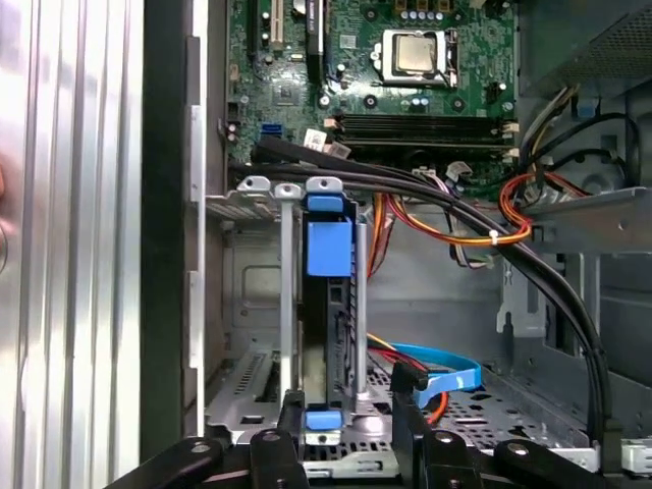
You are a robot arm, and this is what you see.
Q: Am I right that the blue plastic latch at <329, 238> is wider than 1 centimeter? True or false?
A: True.
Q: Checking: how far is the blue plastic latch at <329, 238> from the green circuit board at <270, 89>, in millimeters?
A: ~196 millimeters
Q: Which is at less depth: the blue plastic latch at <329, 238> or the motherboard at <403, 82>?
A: The blue plastic latch is closer.
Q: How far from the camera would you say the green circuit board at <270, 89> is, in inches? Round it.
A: 13 inches, roughly.
